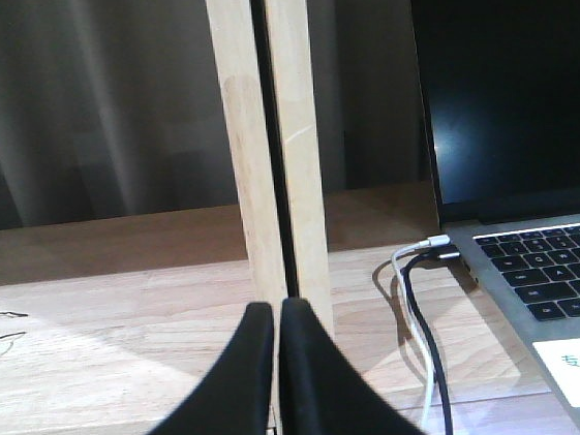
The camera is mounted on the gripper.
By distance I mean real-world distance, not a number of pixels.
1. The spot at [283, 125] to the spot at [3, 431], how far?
26.1 centimeters
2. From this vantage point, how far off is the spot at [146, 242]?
52.4 centimeters
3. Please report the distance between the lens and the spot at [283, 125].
24.1 centimeters
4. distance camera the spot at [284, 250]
28.1 centimeters
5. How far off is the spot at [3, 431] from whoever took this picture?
31.9 centimeters
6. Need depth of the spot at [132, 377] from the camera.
34.9 centimeters
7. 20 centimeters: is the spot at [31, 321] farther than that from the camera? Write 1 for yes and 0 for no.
1
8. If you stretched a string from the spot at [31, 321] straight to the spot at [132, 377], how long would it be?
12.7 centimeters
